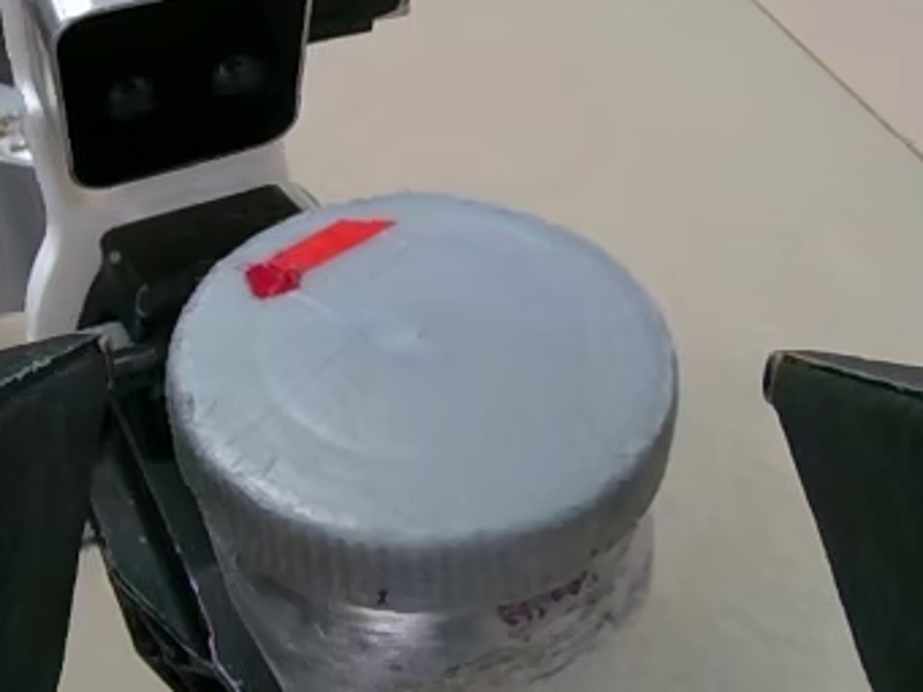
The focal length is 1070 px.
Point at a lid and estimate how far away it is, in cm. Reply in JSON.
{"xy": [419, 392], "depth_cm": 10.4}
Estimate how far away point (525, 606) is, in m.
0.100
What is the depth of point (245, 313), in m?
0.113
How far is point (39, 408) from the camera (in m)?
0.081
